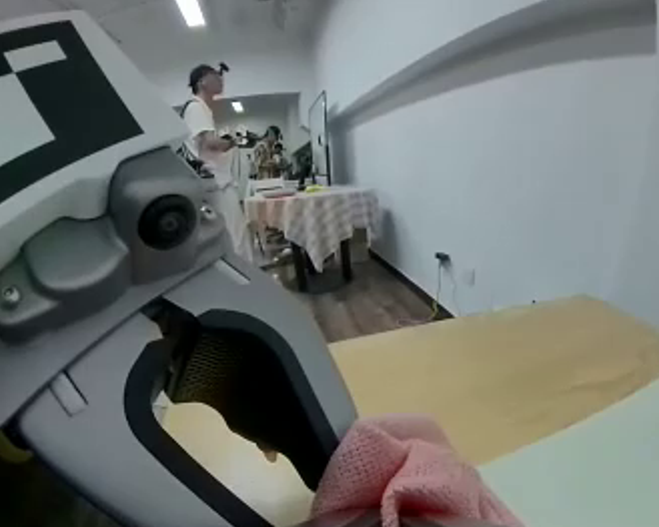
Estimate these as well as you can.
lens-to-pink cloth seen at 401,473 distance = 0.09 metres
Euclidean distance the spot at pixel 375,187 to the pink cloth seen at 401,473 = 2.84 metres
the spot at pixel 405,201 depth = 2.20 metres
d(the spot at pixel 629,133, the spot at pixel 415,489) = 1.02 metres
closer to viewer the spot at pixel 427,203 vs the spot at pixel 415,489 = the spot at pixel 415,489
the spot at pixel 629,133 distance to camera = 0.59 metres
the spot at pixel 375,187 range from camera = 2.80 metres
estimated depth of the spot at pixel 541,243 = 0.98 metres
